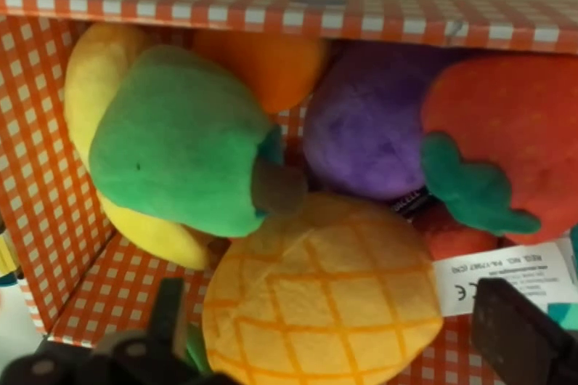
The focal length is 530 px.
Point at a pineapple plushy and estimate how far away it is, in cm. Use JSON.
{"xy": [323, 314], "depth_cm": 18.8}
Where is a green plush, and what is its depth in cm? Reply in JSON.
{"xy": [187, 131], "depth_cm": 17.4}
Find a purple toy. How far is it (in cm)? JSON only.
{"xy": [361, 139], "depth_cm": 20.0}
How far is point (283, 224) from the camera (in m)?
0.20
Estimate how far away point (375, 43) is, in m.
0.20
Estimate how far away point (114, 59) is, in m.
0.22
